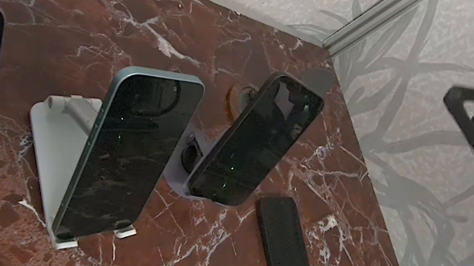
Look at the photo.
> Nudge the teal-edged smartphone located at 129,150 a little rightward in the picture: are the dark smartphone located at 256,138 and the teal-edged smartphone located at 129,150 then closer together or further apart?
closer together
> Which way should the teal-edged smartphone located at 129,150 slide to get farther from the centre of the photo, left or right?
left
